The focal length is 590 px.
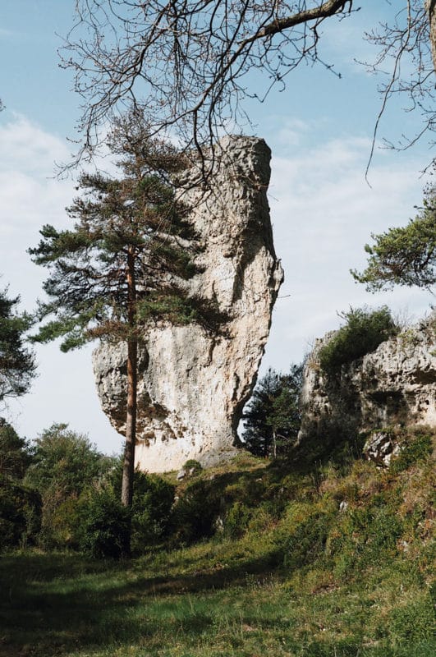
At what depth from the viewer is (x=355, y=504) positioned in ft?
40.8

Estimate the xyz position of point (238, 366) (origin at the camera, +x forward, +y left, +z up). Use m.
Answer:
(25.23, -0.88, -1.64)

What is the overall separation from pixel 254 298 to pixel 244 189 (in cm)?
462

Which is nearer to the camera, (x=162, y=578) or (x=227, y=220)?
(x=162, y=578)

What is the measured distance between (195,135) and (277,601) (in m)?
7.59

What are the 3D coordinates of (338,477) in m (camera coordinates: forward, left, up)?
(14.30, -2.94, -3.63)

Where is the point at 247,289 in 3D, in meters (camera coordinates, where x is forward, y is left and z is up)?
(25.61, -1.29, 1.70)

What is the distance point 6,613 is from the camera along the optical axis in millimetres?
9555

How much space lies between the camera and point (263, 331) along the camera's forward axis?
985 inches

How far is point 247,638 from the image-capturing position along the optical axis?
650 cm

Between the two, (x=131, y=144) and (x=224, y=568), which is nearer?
(x=131, y=144)

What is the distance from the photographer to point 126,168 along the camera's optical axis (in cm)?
1747

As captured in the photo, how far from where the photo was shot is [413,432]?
1348 cm

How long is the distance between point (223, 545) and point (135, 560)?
7.77 ft

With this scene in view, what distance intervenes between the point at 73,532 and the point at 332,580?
10643mm

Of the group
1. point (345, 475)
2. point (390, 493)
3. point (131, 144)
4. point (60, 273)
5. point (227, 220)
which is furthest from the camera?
point (227, 220)

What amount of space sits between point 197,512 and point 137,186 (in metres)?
9.53

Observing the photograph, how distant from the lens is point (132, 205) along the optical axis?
1756 cm

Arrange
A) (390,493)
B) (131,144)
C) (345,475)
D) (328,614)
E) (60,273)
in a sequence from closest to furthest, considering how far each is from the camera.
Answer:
(131,144) → (328,614) → (390,493) → (345,475) → (60,273)

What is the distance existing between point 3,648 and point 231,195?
66.4 ft

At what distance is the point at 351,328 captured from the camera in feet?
55.8

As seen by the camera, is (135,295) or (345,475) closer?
(345,475)

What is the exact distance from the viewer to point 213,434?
25172 millimetres
